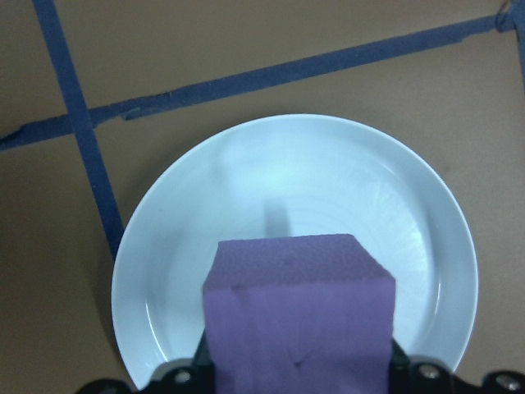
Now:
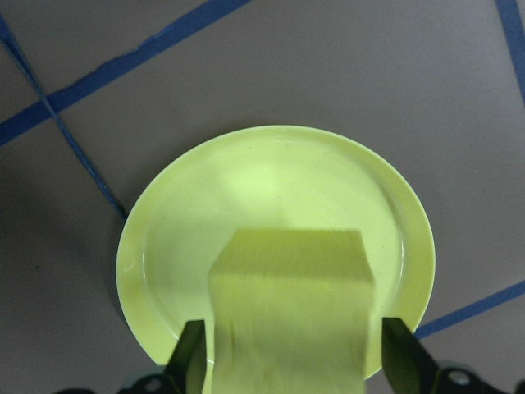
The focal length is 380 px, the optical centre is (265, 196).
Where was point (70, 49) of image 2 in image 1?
out of view
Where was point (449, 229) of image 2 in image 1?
out of view
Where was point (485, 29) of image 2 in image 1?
out of view
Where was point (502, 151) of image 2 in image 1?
out of view
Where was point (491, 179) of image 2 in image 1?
out of view
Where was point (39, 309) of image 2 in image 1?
out of view
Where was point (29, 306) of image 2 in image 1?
out of view
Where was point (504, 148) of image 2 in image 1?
out of view
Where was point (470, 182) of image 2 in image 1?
out of view
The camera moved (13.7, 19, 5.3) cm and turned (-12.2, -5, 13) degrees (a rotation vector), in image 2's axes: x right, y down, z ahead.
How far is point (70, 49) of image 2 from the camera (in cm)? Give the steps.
In image 1: out of view, so can't triangulate
Estimated depth ≈ 20.2 cm
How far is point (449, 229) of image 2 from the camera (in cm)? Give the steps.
In image 1: out of view, so can't triangulate
Estimated depth ≈ 24.2 cm
